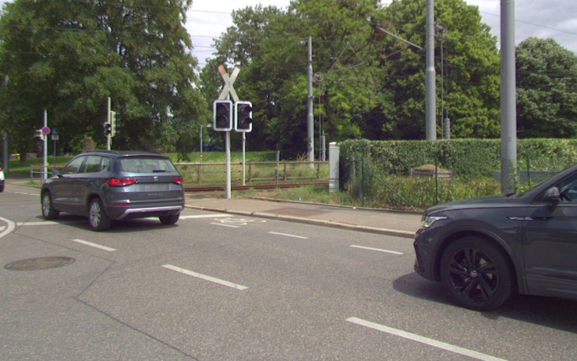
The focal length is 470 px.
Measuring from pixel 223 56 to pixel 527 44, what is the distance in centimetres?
4317

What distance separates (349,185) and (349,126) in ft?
79.4

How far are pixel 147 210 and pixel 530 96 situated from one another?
190ft

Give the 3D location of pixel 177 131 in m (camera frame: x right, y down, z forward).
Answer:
(-7.57, -3.29, 32.34)

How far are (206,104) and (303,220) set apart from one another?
22.9 meters

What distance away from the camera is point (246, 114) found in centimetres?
1563

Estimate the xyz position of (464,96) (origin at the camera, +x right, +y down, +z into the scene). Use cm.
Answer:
(1518, -701, 3957)

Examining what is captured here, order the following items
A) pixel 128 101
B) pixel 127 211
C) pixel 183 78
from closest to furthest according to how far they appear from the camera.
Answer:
pixel 127 211, pixel 128 101, pixel 183 78

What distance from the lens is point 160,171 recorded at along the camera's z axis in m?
9.11

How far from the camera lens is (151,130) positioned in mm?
30609

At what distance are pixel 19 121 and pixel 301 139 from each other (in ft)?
73.6

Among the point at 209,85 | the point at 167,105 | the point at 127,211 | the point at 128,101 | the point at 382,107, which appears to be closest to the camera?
the point at 127,211

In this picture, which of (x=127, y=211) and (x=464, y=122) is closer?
(x=127, y=211)

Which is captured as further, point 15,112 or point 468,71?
point 468,71

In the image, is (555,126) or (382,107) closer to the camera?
(382,107)

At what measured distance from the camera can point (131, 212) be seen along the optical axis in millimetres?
8821

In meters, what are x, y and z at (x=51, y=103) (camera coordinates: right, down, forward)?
(-16.16, -5.16, 32.67)

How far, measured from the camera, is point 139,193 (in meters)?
8.94

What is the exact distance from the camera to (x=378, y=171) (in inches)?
510

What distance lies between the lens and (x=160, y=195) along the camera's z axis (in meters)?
9.10

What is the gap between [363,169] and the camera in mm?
13590

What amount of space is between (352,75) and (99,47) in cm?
1710

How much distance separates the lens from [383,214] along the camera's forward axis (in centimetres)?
1125
